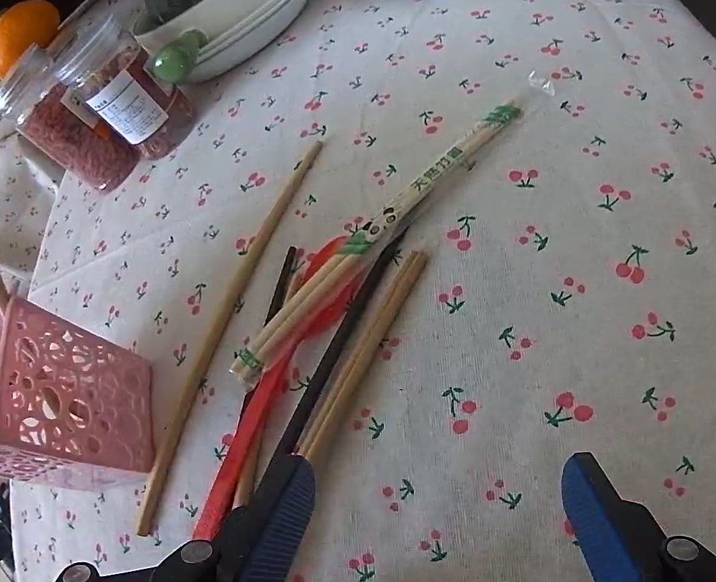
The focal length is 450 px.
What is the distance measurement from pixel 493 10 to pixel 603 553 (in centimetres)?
31.5

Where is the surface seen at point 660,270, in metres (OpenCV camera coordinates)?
(0.120, -0.011, 0.151)

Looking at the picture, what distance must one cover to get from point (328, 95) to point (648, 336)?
0.768 feet

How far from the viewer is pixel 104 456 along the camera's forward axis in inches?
7.20

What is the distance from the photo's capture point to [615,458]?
131 mm

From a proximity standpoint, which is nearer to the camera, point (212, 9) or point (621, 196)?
point (621, 196)

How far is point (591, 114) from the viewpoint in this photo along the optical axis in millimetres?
195

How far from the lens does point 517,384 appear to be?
15.7 centimetres

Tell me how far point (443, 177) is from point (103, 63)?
0.250 metres

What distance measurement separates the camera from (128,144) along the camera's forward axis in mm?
331

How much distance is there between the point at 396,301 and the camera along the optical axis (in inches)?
7.46

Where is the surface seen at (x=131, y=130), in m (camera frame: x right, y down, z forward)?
(-0.175, -0.123, 0.295)

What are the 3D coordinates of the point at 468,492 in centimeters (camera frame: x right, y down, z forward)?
(3.8, 7.3, 14.8)

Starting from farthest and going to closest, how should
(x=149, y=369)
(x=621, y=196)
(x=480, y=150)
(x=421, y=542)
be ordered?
1. (x=149, y=369)
2. (x=480, y=150)
3. (x=621, y=196)
4. (x=421, y=542)

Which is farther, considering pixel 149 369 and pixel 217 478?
pixel 149 369

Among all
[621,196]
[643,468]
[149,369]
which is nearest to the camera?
[643,468]

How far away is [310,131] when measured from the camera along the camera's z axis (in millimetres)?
265

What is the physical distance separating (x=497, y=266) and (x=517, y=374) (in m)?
0.047

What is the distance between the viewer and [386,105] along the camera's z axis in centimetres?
25.0

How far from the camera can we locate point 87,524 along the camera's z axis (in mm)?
220

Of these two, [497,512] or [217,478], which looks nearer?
[497,512]

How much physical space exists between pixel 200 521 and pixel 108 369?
0.301ft

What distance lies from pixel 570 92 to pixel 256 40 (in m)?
0.241
